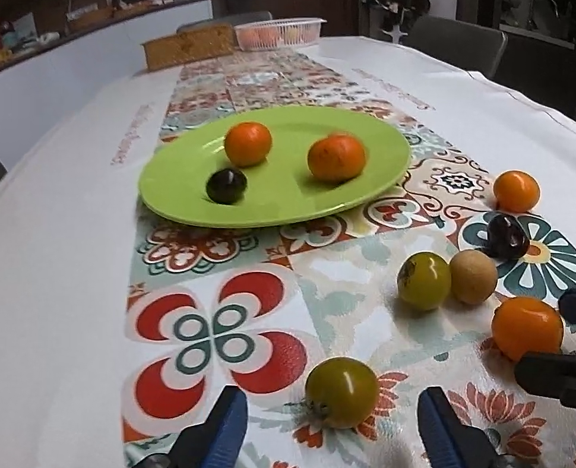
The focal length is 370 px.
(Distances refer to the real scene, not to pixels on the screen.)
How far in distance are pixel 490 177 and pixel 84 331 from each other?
32.2 centimetres

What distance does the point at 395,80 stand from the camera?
1.821 ft

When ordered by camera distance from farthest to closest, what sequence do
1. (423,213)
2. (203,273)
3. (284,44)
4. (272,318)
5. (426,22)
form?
(284,44), (426,22), (423,213), (203,273), (272,318)

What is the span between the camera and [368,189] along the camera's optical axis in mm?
227

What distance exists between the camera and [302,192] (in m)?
0.260

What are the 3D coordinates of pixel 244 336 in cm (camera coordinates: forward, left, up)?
(16.9, 2.1, -4.8)

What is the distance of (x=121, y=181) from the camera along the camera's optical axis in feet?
1.097

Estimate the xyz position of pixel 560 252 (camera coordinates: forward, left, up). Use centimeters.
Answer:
(19.4, -18.0, -0.4)

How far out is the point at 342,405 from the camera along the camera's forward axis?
0.115 metres

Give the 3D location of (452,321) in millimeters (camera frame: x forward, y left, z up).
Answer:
(161, -80, -41)

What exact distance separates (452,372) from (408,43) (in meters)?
0.982

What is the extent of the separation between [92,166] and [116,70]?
167.5cm

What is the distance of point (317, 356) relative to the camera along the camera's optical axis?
0.510 ft

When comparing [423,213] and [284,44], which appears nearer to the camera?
[423,213]

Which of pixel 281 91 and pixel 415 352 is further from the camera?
pixel 281 91

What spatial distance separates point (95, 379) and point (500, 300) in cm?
21.7

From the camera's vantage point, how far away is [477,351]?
0.145 metres

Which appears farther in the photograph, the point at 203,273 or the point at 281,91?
the point at 281,91

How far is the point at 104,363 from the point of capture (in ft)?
0.538

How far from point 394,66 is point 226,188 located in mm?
574

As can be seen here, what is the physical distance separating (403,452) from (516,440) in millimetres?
49

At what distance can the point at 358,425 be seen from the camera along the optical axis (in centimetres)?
12.6

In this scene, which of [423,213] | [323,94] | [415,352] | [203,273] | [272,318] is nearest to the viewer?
[415,352]
